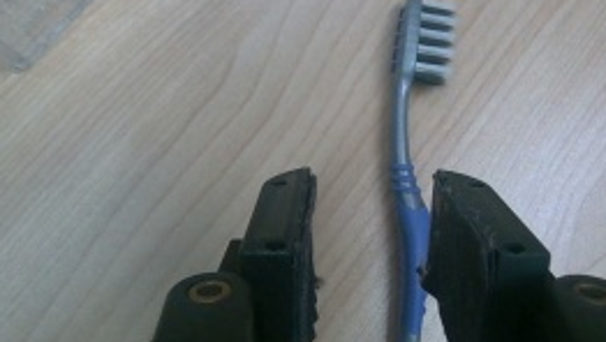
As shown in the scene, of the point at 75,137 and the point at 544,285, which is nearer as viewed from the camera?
the point at 544,285

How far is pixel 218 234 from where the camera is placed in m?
0.16

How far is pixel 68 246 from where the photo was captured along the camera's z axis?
0.516ft

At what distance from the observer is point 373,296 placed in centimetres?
15.5

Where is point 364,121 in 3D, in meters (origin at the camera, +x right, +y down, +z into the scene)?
(0.020, -0.016, 0.164)

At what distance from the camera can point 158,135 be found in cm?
16.3

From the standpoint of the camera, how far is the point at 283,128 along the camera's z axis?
16.3 centimetres

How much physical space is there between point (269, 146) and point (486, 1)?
0.09 metres

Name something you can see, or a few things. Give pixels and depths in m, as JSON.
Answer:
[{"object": "toothbrush handle", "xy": [398, 128], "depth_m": 0.156}]

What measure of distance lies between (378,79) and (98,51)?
3.60 inches

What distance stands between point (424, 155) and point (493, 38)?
47 mm

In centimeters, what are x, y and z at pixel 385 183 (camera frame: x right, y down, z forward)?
(2.7, 0.4, 16.1)

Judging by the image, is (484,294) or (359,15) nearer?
(484,294)

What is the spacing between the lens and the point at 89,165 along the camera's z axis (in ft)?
0.53

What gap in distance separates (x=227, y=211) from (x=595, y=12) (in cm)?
14.2

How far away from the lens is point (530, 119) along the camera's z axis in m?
0.16

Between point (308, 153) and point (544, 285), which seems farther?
point (308, 153)

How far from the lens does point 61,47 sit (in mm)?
168
